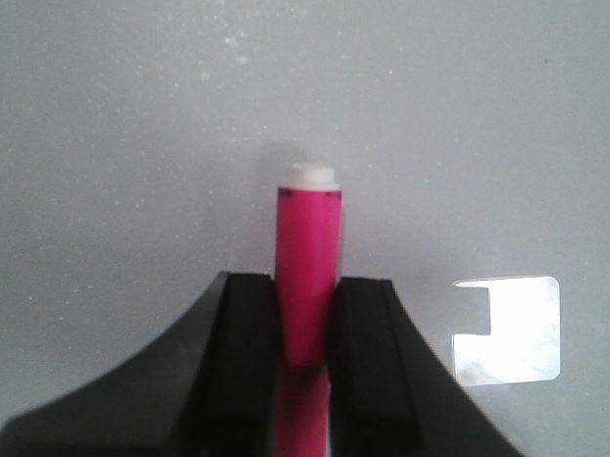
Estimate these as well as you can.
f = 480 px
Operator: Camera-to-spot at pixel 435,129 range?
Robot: 11.9 centimetres
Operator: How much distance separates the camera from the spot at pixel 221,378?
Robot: 8.0 centimetres
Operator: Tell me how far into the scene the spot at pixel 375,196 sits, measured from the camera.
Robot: 12.1 centimetres
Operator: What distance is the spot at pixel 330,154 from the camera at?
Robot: 11.9 centimetres
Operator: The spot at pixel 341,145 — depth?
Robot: 11.9 centimetres
